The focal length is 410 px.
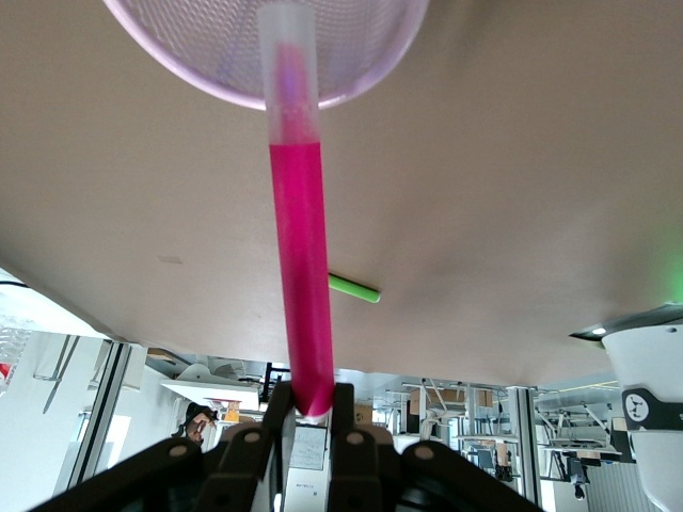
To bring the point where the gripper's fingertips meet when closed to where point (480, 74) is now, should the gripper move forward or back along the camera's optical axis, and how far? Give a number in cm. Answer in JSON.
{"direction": "forward", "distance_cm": 7.5}

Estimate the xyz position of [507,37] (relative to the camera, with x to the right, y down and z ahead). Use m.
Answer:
(0.086, -0.116, 0.217)

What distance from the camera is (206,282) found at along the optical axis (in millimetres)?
605

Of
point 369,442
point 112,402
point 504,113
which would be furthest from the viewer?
point 112,402

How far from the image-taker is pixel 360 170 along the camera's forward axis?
0.332m

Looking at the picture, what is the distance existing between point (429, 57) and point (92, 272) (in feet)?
1.932

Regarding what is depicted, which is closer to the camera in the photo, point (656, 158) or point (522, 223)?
point (656, 158)

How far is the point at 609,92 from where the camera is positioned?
0.242 meters

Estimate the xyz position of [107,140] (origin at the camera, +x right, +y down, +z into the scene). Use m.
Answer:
(-0.188, -0.093, 0.325)

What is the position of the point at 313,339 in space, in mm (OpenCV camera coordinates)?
(-10, 27, 135)

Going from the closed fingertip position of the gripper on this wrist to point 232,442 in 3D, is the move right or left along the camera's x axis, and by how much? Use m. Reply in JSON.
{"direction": "left", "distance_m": 0.021}

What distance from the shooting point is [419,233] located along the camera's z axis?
16.46 inches

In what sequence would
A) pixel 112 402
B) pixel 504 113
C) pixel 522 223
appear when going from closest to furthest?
1. pixel 504 113
2. pixel 522 223
3. pixel 112 402

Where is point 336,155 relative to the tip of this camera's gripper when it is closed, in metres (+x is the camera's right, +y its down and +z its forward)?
(0.005, -0.139, 0.154)

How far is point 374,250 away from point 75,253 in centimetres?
40.4

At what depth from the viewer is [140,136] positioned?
12.51 inches

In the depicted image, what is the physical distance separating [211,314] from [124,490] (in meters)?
0.693

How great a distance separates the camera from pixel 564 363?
2.890 feet

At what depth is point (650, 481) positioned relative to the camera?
0.565m

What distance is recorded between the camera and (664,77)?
0.755 feet

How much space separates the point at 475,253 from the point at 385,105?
0.765 ft

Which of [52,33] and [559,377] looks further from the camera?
[559,377]

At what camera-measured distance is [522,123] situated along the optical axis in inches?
10.64

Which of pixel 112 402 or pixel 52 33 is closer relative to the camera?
pixel 52 33

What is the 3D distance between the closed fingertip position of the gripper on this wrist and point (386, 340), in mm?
687

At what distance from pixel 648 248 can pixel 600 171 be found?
157 millimetres

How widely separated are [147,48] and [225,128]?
180mm
